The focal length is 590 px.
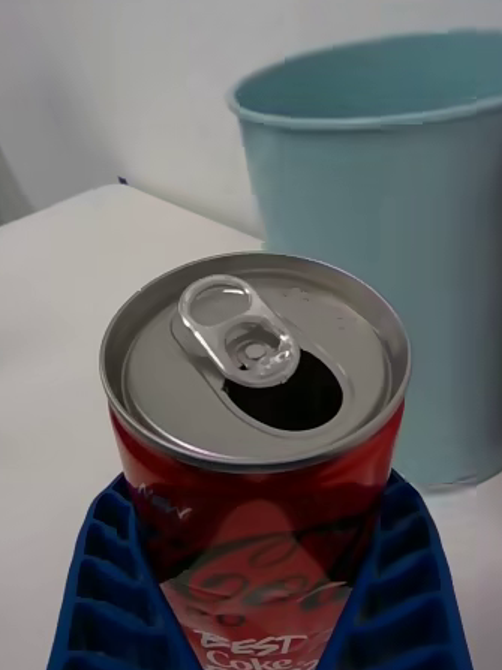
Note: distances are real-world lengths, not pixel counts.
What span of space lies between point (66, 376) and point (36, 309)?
13.2 centimetres

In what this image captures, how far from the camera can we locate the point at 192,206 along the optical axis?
74.1cm

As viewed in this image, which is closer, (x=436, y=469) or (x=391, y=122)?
(x=391, y=122)

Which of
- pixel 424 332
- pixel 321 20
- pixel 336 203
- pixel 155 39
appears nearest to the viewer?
pixel 336 203

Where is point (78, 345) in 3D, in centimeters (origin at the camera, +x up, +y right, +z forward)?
(-0.9, -15.4, 53.1)

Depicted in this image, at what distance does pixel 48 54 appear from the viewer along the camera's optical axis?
34.24 inches

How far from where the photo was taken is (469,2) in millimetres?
337

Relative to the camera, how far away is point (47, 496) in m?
0.394

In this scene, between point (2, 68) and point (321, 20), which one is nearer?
point (321, 20)

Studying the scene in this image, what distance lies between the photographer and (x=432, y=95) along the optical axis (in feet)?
1.122

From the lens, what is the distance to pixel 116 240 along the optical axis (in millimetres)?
699

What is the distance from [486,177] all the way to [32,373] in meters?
0.407

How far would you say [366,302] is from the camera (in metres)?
0.121

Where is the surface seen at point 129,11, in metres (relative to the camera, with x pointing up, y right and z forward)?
(0.362, -0.136, 0.633)

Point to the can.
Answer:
[259,456]

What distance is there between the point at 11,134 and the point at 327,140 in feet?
3.923

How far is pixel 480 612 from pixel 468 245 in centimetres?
17.6

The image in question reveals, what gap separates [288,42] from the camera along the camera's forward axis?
18.52 inches
